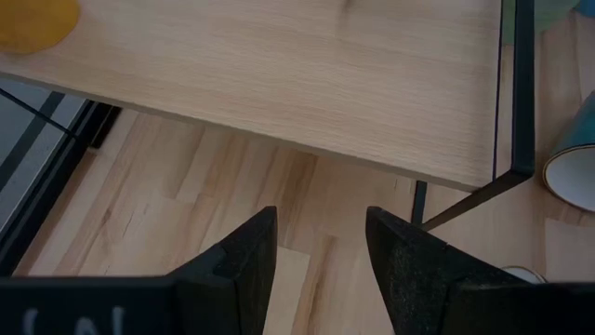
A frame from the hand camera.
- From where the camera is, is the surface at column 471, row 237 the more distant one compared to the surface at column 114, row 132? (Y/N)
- N.
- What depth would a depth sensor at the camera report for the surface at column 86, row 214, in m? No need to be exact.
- 0.33 m.
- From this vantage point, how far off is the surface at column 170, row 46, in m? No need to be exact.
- 0.23 m.
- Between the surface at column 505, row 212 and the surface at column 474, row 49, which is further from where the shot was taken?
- The surface at column 505, row 212.
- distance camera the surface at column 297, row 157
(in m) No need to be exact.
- 0.35 m.
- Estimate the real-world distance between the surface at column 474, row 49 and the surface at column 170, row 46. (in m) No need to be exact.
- 0.23 m.
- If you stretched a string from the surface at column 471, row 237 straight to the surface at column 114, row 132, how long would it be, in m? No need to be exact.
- 0.43 m.
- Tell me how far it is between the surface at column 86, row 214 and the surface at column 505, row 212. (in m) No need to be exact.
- 0.46 m.
